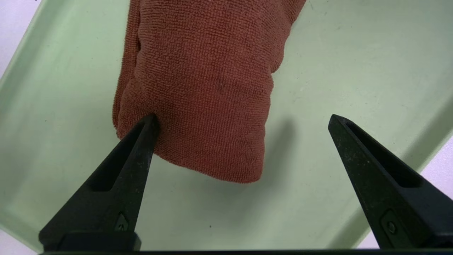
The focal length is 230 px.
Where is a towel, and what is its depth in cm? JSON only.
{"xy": [201, 89], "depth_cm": 10.7}
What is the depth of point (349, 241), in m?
0.164
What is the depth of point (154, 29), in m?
0.106
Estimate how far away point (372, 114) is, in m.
0.155
